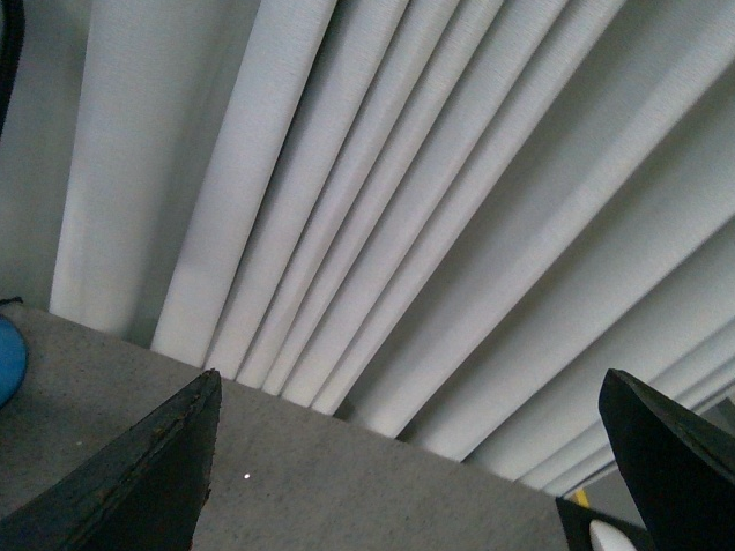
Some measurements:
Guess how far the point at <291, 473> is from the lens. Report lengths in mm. Its depth is about 439 millimetres.
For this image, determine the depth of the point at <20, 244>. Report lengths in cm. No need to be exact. 43 centimetres from the camera.
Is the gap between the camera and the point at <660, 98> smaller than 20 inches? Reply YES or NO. YES
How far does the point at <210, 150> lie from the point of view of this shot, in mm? I'd estimate 383 millimetres.
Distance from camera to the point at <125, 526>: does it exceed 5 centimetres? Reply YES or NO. YES
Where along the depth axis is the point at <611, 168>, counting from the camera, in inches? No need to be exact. It's 13 inches away.
